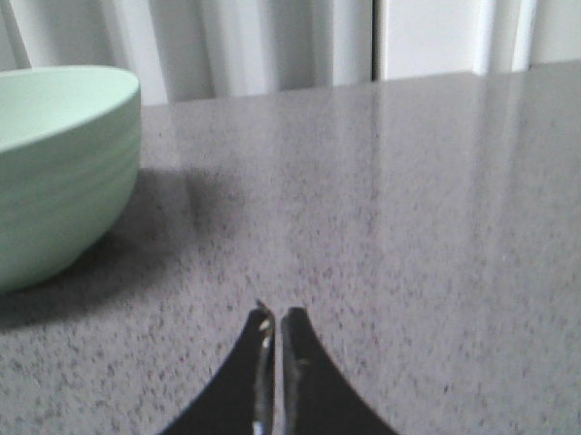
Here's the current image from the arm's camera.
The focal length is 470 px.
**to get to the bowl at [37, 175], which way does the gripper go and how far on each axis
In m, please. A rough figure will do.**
Left 0.10 meters, up 0.01 meters, forward 0.11 meters

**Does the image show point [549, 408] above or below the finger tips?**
Below

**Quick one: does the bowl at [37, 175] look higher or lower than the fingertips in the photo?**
Higher

